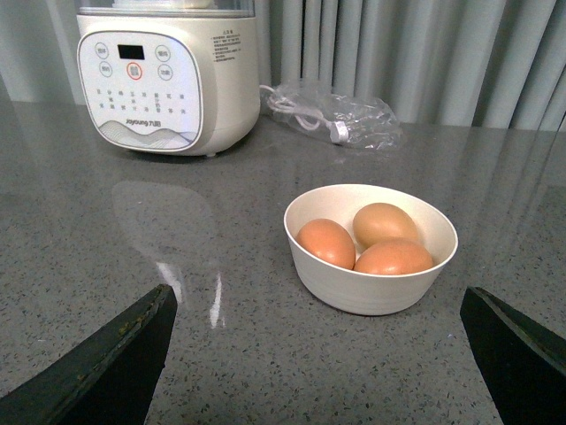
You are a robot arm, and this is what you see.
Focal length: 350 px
Right now, the white bowl @ column 352, row 291 is 121mm from the gripper tips.
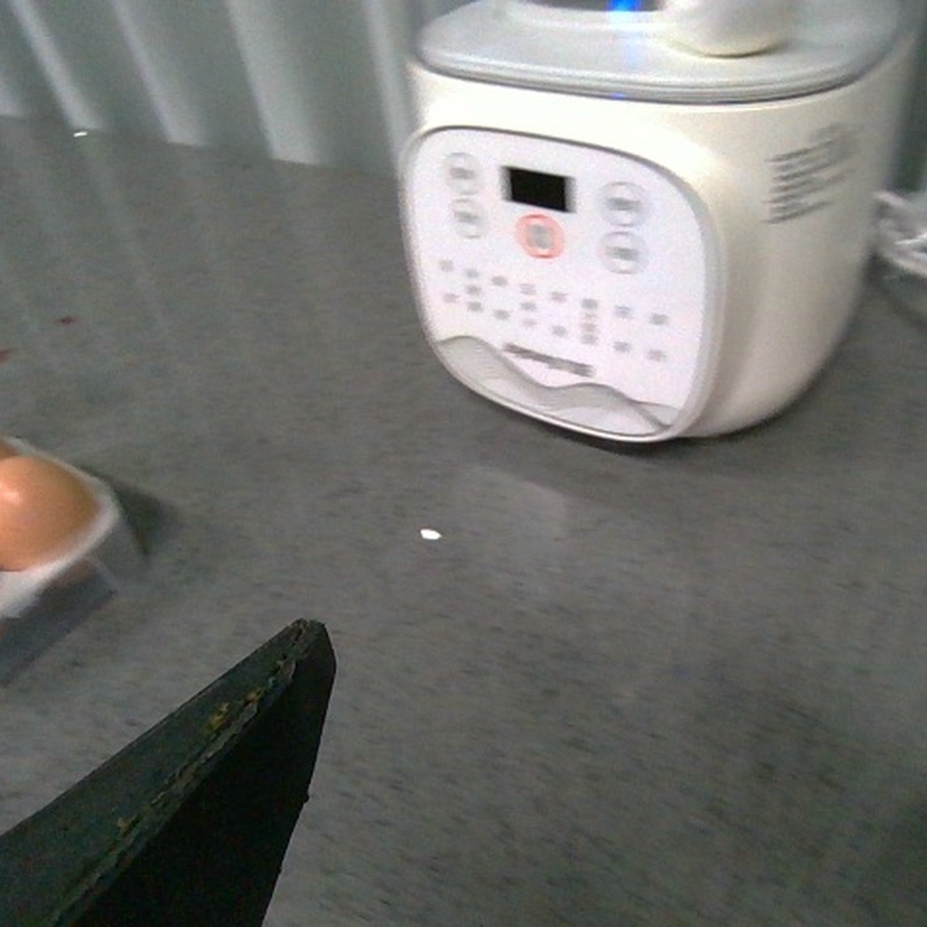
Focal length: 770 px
Right now, the egg @ column 29, row 506 is 288mm from the gripper tips.
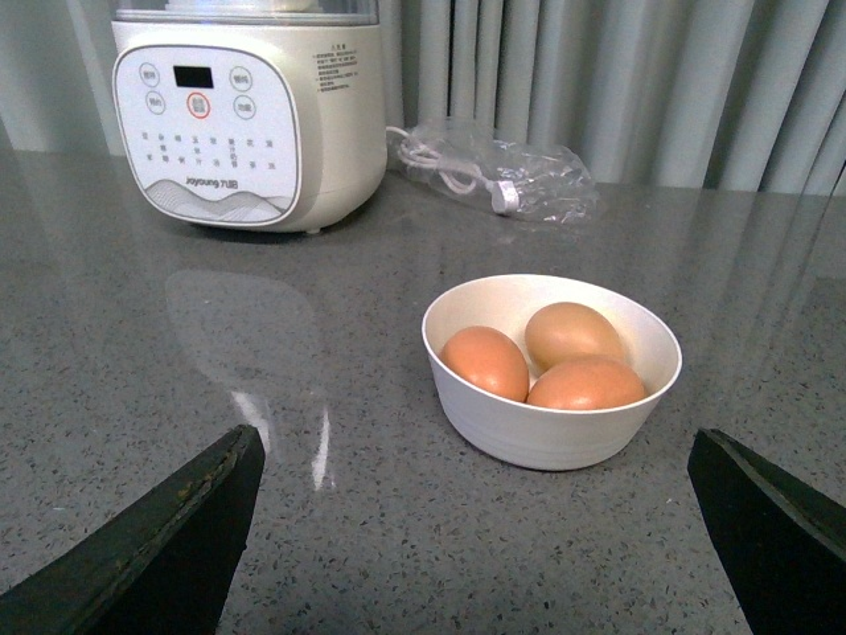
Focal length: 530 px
Right now, the white bowl @ column 536, row 437 is 121mm from the gripper tips.
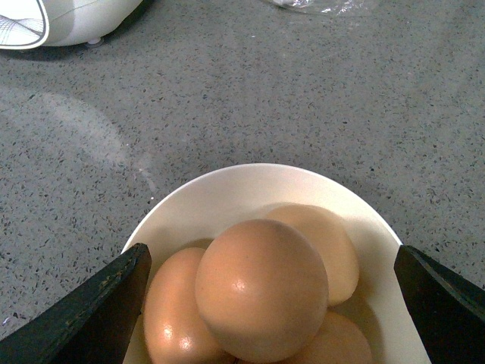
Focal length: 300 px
Right now, the white bowl @ column 228, row 196 is 52mm from the gripper tips.
